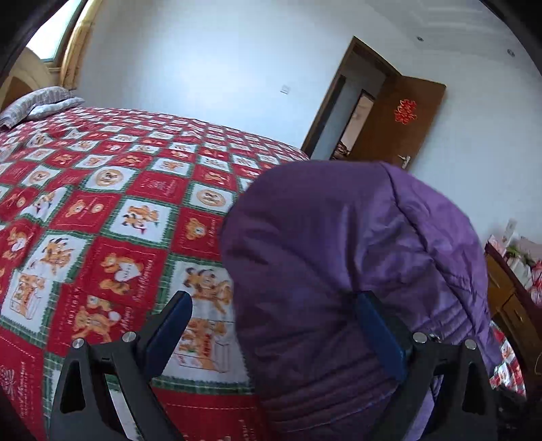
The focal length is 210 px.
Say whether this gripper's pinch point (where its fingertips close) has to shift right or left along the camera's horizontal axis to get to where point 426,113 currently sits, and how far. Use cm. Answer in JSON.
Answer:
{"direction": "right", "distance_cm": 159.7}

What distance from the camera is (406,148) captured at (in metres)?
1.742

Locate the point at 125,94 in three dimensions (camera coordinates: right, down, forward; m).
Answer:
(-1.393, -1.312, 1.266)

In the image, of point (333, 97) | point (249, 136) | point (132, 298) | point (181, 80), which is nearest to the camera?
point (132, 298)

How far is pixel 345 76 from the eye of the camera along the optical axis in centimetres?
299.2

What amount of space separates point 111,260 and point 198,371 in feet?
0.470

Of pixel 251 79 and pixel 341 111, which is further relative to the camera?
pixel 341 111

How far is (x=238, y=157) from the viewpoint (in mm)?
616

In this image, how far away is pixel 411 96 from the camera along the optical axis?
5.213 feet

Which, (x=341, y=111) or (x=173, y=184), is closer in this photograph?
(x=173, y=184)

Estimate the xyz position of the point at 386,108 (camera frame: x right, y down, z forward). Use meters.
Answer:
(1.398, -1.537, 1.952)

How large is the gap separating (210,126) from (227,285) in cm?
98.8

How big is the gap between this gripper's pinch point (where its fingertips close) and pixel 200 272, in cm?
10.9

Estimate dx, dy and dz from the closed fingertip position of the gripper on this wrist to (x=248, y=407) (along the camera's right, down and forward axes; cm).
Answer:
(-1.7, 8.9, -2.0)

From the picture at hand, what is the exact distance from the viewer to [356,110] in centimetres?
352.9

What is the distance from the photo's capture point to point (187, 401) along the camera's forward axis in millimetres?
97

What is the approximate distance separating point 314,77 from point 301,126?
0.598 metres

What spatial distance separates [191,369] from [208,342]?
30mm

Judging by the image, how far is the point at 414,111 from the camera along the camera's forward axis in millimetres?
1589

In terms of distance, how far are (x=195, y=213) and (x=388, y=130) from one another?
251.6cm

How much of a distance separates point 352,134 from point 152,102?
3.682m

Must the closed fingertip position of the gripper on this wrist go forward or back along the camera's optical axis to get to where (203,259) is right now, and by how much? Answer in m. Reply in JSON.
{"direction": "forward", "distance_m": 0.098}

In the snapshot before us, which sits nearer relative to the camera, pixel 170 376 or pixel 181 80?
pixel 170 376

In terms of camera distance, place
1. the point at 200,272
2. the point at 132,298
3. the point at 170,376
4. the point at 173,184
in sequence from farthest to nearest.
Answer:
the point at 173,184, the point at 200,272, the point at 132,298, the point at 170,376

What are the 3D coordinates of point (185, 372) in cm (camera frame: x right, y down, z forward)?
(-6.3, 9.9, 11.5)

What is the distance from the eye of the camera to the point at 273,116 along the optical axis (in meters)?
1.913

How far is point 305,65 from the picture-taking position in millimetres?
1611
